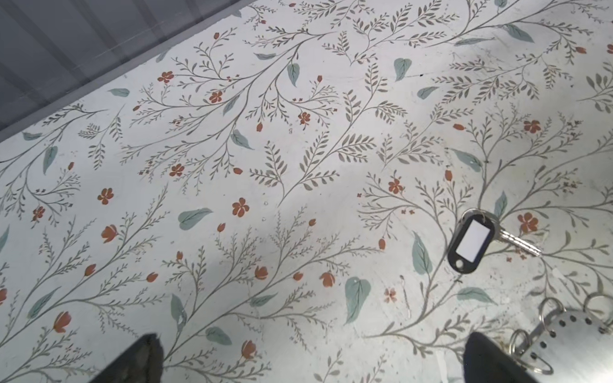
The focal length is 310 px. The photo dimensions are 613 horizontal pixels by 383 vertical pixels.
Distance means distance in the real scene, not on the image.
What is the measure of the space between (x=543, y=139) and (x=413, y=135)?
0.114 meters

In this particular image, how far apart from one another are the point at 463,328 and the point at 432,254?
0.053 m

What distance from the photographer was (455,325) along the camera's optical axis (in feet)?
0.748

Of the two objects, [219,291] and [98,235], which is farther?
[98,235]

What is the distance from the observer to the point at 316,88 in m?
0.329

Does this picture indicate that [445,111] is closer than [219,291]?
No

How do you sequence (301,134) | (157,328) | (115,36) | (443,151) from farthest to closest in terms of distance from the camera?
(115,36), (301,134), (443,151), (157,328)

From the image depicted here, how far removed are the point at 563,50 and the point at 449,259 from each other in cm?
24.8

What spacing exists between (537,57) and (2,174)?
58.3cm

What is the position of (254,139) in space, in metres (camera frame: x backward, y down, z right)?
(-0.314, -0.050, -0.053)

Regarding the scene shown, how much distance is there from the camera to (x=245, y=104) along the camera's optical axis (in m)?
0.333

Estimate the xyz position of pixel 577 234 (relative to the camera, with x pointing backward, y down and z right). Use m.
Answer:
(-0.239, 0.031, 0.212)

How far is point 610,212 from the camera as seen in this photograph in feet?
0.793

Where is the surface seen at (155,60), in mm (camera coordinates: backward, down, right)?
(-380, -154, -190)

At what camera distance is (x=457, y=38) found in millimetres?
330

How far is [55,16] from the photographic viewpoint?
1.112ft

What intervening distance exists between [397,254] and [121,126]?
320 mm

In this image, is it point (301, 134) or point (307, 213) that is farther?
point (301, 134)

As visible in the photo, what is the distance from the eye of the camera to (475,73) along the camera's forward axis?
309 mm

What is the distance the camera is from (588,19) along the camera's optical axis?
0.316m

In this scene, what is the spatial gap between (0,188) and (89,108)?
11.8 cm

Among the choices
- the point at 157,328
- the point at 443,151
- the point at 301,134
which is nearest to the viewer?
the point at 157,328

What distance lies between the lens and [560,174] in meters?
0.258
